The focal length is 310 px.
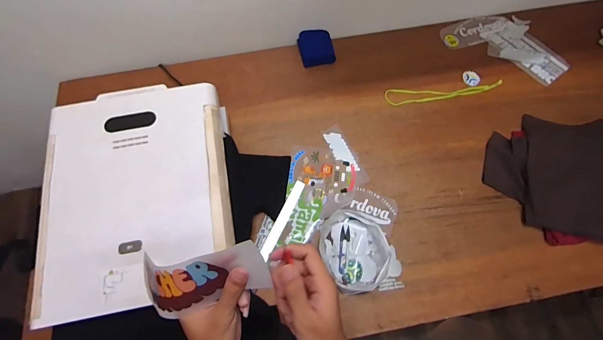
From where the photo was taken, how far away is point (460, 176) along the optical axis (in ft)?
2.867

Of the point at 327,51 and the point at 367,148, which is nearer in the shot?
the point at 367,148

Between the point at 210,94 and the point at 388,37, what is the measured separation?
26.29 inches

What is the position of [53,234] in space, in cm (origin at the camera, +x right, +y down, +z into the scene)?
(-52.5, 13.7, 65.1)

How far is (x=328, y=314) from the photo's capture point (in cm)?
31.0

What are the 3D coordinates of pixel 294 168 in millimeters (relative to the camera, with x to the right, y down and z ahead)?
(-21, -5, 889)

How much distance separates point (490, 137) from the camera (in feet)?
3.001

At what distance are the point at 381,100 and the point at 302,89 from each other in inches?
9.96

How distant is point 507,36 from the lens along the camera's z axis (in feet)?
3.437

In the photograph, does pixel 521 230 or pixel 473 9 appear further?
pixel 473 9

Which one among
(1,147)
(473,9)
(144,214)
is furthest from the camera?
(1,147)

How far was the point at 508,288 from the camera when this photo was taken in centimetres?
76.8

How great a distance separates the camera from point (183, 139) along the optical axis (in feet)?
2.383

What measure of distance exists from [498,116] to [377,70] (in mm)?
397

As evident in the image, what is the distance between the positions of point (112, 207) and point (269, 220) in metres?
0.368

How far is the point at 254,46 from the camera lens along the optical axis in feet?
3.454

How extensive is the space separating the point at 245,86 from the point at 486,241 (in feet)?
2.732

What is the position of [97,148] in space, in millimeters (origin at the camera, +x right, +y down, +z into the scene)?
(-470, -48, 709)

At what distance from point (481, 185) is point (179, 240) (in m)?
0.793

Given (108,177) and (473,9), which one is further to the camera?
(473,9)

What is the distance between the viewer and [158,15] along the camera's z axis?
36.47 inches

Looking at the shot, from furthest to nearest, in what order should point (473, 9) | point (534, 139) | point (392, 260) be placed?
point (473, 9), point (534, 139), point (392, 260)

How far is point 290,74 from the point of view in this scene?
39.85 inches
